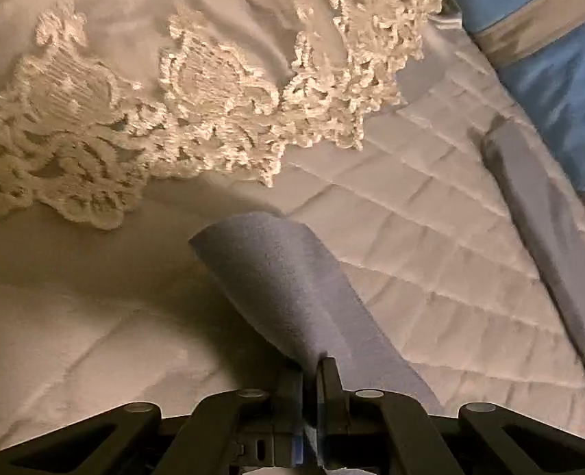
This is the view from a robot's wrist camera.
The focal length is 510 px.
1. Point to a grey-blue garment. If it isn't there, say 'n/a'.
(267, 269)
